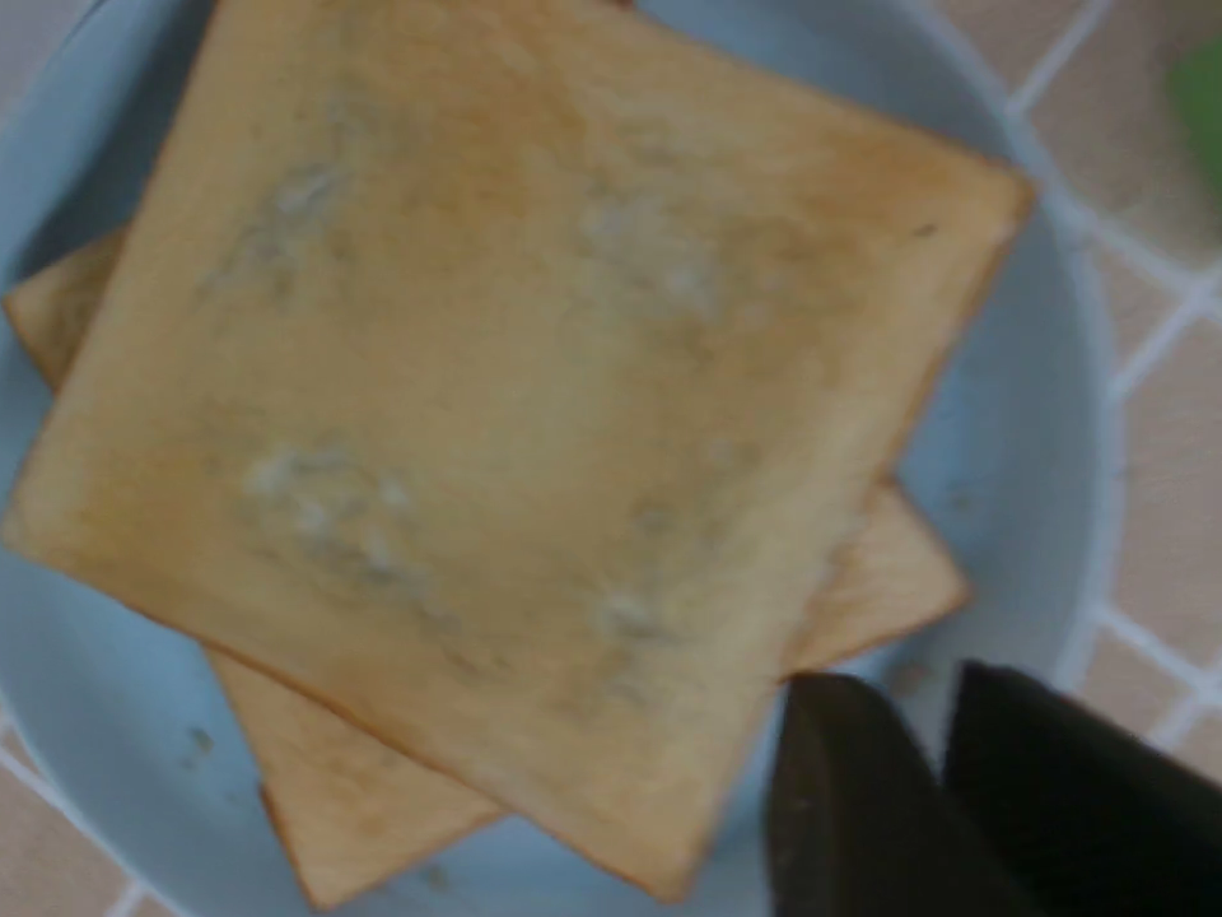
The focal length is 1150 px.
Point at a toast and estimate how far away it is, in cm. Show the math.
Pixel: (542, 297)
Edge pixels: (148, 187), (845, 539)
Size in the image = sqrt((845 - 148)^2 + (539 - 187)^2) = 781 px
True size: about 11.3 cm
Distance = focal length * true size / size in the image = 1150 * 11.3 / 781 = 16.6 cm
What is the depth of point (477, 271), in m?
0.165
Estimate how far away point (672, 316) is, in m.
0.160
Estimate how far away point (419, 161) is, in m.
0.166
